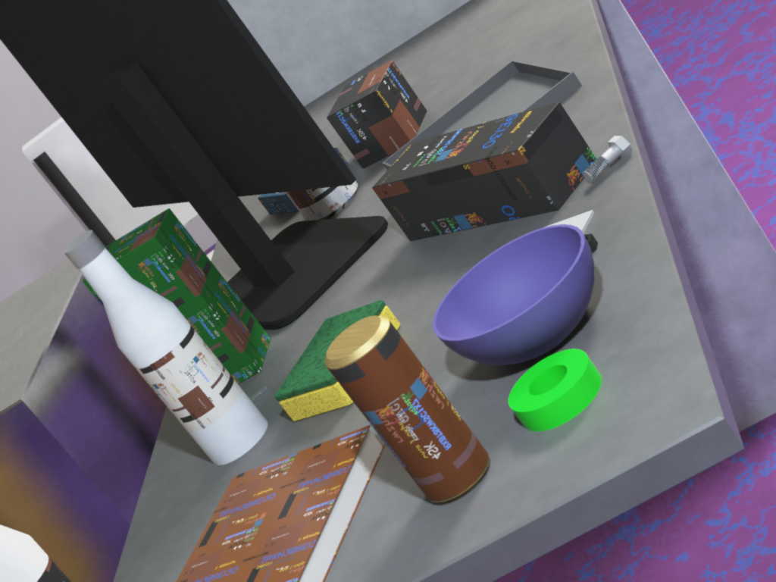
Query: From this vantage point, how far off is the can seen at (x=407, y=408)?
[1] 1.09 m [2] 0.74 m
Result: [1]
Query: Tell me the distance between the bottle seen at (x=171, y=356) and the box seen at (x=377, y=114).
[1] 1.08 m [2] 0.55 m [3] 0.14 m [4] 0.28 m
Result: [2]
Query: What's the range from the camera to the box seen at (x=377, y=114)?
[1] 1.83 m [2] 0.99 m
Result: [1]
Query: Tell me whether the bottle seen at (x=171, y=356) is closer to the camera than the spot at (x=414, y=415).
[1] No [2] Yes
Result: [1]
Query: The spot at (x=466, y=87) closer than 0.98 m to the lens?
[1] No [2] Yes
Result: [1]
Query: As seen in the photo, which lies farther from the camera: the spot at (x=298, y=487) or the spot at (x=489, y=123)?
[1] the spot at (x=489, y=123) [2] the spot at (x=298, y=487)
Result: [1]
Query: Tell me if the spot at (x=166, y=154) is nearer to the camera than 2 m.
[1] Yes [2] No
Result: [1]
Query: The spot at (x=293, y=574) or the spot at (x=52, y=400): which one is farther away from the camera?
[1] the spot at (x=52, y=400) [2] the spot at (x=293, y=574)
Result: [1]
